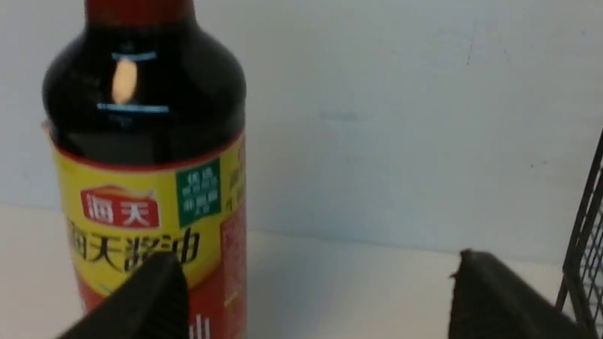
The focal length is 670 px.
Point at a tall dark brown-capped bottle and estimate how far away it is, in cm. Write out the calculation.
Location: (144, 85)
Edge pixels: (47, 123), (244, 121)
Apparent size = √((244 - 47)² + (123 - 121)²) = 197 px
Physical size ≈ 5.9 cm
Distance from the camera = focal length × physical size / apparent size = 670 × 5.9 / 197 = 20.1 cm
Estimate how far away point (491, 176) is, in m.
0.368
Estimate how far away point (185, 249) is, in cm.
21.9
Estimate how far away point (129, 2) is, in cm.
19.0
